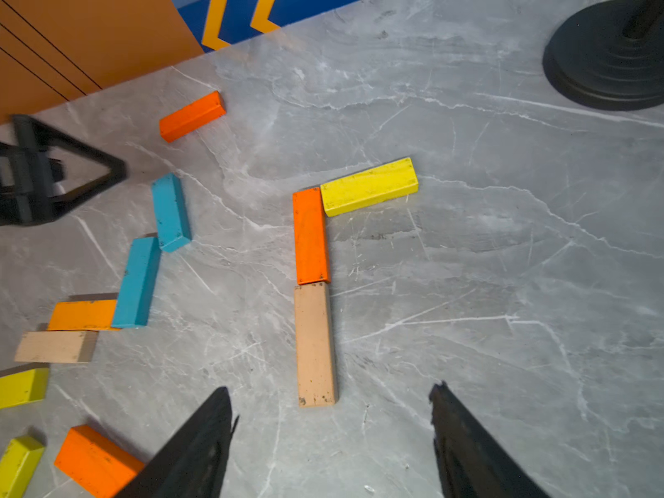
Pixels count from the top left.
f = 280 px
How long does the flat yellow wooden plank seen at (368, 186) measure from end to end?
A: 3.5 inches
B: 7.2 inches
Answer: A
How far should the jaws open to grab the flat yellow wooden plank seen at (368, 186)?
A: 2.4 inches
B: 1.3 inches
C: 0.7 inches
D: 0.4 inches
Answer: B
depth from camera for the flat yellow wooden plank seen at (368, 186)
A: 3.1 inches
B: 10.5 inches
C: 5.7 inches
Answer: B
